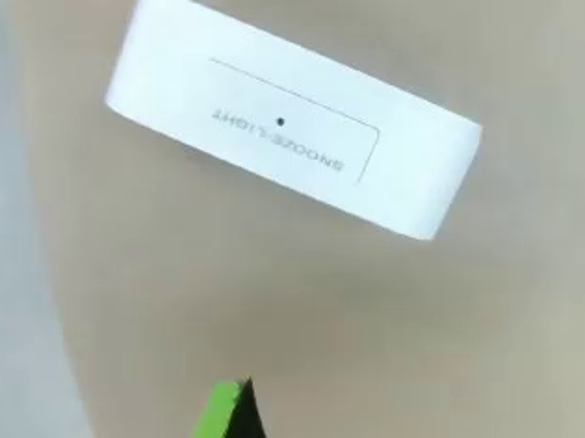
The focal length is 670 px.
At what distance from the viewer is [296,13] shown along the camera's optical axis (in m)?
0.30

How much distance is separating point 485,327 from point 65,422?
0.98m

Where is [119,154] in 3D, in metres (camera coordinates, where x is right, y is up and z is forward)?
(-0.084, 0.030, 0.316)

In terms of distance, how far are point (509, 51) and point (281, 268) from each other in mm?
148

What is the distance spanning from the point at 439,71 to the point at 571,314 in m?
0.14

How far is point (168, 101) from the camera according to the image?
0.762ft

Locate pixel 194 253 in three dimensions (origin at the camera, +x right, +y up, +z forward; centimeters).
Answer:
(-4.8, -1.6, 32.0)

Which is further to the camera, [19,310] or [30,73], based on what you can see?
[19,310]

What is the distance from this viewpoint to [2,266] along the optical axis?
1059 millimetres

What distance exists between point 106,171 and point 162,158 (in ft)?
0.10

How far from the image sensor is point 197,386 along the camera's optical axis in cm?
33.0

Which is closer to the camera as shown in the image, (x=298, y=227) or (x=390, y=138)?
(x=390, y=138)

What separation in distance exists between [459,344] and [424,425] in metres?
0.05

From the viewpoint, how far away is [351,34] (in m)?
0.30

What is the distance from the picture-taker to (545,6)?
284 millimetres

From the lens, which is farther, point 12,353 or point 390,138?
point 12,353

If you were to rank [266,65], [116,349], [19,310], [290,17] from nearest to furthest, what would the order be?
[266,65] < [290,17] < [116,349] < [19,310]

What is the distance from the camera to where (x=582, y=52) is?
11.25 inches

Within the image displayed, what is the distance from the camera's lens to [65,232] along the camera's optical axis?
325mm

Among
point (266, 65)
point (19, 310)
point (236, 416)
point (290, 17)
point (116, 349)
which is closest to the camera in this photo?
point (236, 416)

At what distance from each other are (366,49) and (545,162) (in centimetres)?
9.9

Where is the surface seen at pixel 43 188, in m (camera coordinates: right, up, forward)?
(-0.125, 0.015, 0.322)

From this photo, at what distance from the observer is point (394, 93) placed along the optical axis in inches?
8.82
